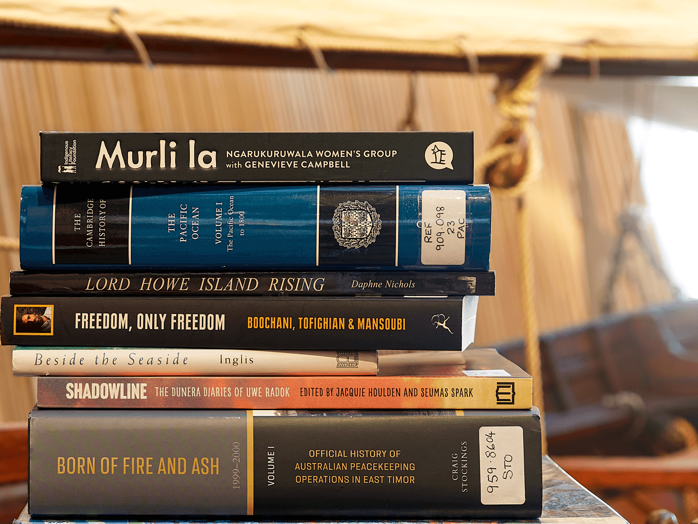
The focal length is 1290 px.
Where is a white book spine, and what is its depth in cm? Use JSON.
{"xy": [186, 362], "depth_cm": 64.6}
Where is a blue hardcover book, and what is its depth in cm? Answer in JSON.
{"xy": [254, 226], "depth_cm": 64.3}
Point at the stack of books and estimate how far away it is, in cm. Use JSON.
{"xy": [281, 396], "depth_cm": 64.1}
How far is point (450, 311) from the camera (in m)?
0.64
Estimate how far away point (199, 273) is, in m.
0.65
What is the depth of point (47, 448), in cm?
63.3
